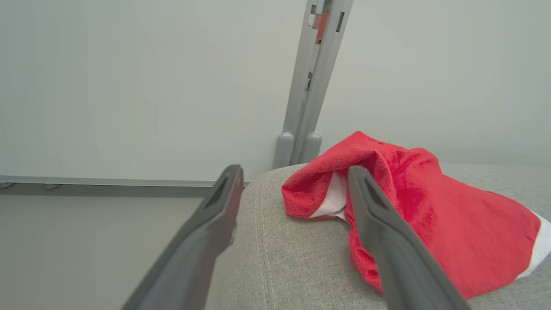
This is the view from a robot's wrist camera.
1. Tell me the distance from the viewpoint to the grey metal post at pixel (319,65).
54.2 cm
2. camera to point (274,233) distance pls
27.1 cm
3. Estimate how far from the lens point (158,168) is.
63.3 cm
